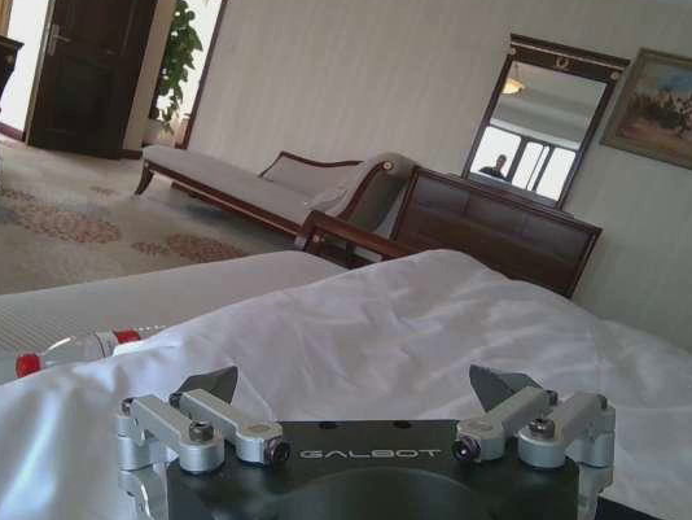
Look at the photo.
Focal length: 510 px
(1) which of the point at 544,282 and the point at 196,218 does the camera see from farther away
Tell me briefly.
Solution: Probably the point at 196,218.
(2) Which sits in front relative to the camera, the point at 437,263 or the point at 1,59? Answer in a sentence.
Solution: It's the point at 437,263.
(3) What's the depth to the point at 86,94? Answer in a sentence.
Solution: The point at 86,94 sits about 426cm away.
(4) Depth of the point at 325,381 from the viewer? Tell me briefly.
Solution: 52cm or so.
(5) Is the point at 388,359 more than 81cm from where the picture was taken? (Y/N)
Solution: N.
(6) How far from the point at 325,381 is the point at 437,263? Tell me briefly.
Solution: approx 91cm
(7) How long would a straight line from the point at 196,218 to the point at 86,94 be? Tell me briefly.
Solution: approx 174cm
